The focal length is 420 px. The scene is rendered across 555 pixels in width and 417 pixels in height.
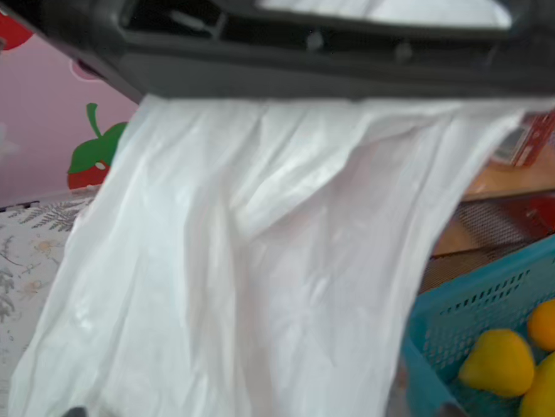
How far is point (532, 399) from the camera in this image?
15.17 inches

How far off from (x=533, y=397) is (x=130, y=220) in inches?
16.66

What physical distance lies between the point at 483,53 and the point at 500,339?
0.402m

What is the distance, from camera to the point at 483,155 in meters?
0.076

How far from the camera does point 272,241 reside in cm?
8.5

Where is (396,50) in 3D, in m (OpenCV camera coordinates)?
(0.019, -0.024, 0.068)

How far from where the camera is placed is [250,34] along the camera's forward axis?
65mm

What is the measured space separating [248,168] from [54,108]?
1.794 ft

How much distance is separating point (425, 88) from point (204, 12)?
3.7cm

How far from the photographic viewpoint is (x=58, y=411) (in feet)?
0.311

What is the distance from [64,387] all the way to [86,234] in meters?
0.033

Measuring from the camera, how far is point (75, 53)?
71 mm

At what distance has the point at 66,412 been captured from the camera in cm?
9.4

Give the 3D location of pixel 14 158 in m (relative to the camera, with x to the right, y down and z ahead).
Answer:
(-0.357, -0.064, 0.556)

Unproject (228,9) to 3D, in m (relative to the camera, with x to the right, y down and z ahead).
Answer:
(-0.008, -0.028, 0.063)

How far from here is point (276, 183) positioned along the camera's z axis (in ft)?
0.259

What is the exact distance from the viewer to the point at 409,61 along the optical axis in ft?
0.225
